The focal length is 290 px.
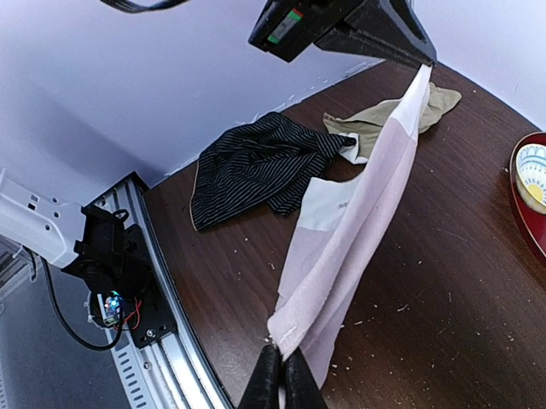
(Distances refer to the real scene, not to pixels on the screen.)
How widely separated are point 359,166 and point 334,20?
1.086ft

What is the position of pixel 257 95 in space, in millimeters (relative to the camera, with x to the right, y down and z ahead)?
(-39, -213, 548)

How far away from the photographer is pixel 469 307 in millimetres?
283

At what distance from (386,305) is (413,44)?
0.926 ft

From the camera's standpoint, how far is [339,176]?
1.388ft

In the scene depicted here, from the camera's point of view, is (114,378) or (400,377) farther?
(114,378)

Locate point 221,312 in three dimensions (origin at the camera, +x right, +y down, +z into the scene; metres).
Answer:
(-0.071, 0.140, 0.348)

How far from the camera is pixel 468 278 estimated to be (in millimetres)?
303

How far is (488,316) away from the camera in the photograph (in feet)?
0.886

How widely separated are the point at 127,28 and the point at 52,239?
0.322m

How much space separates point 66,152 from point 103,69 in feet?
0.547

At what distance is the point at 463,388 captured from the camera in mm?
234

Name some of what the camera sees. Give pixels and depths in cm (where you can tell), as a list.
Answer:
- black striped cloth (257, 166): 42.5 cm
- beige-olive cloth (384, 119)

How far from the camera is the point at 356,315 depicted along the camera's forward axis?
1.030 feet

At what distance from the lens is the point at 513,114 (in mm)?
427

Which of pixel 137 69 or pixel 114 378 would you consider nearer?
pixel 114 378

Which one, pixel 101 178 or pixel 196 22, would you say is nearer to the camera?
pixel 196 22

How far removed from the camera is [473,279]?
0.299 m
